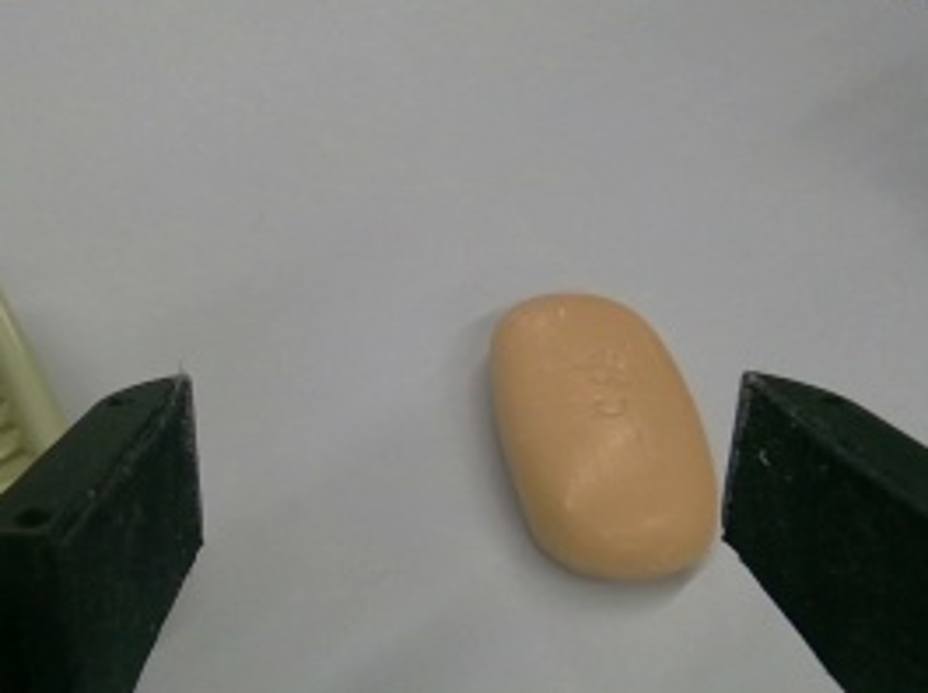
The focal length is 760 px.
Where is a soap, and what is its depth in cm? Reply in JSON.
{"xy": [604, 446], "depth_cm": 19.7}
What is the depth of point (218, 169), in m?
0.286
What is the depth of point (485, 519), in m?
0.208
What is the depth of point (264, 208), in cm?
27.6
